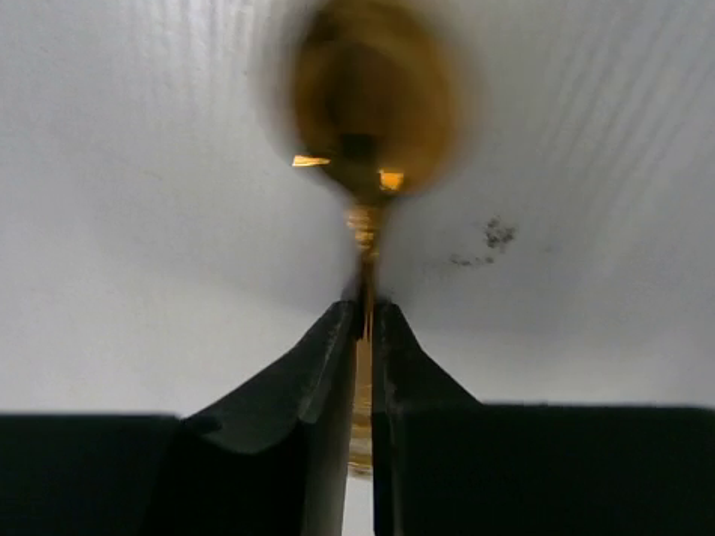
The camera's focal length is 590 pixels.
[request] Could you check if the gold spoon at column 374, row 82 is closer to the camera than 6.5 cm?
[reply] No
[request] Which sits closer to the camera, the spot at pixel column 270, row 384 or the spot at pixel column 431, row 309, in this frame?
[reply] The spot at pixel column 270, row 384
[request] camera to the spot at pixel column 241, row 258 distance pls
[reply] About 14.1 cm
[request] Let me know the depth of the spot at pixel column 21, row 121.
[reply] About 12.4 cm
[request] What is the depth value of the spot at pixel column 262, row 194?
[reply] About 12.7 cm
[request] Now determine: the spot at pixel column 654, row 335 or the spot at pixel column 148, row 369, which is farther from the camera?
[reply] The spot at pixel column 148, row 369
